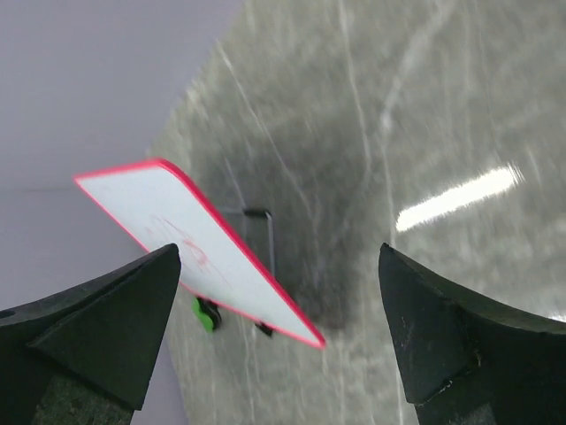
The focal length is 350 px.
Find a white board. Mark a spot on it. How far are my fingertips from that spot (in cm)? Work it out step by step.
Where the fingertips would meet: at (277, 253), depth ≈ 14.9 cm
White board: at (150, 197), depth ≈ 35.0 cm
Forward = object depth - fingertip depth = 35.0 - 14.9 = 20.1 cm
Right of the fingertips ≈ -13.5 cm
Down from the fingertips ≈ -3.2 cm
Total distance = √(forward² + right² + down²) = √(20.1² + (-13.5)² + (-3.2)²) = 24.4 cm
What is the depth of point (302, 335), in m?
0.405
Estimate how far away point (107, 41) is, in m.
0.477
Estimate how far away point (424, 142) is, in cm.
31.3
